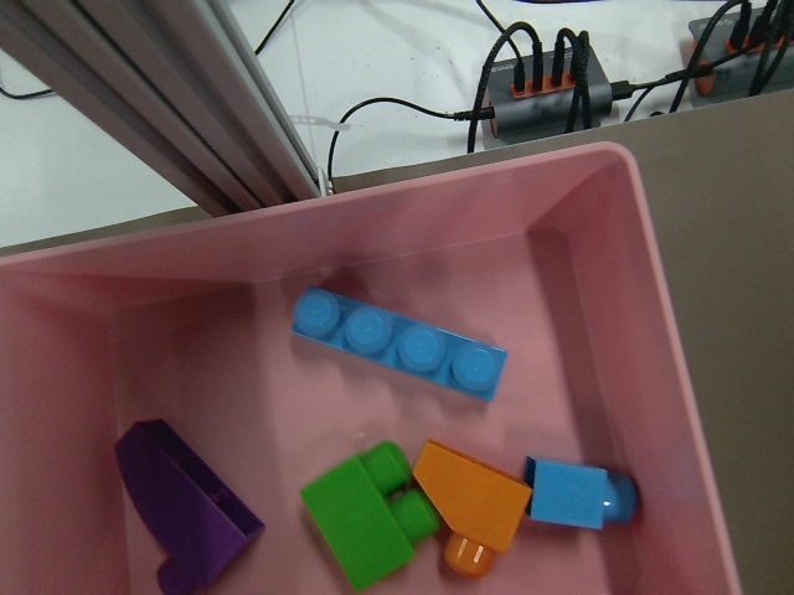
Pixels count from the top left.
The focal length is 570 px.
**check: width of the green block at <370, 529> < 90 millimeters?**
yes

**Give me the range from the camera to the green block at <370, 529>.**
roughly 315 millimeters

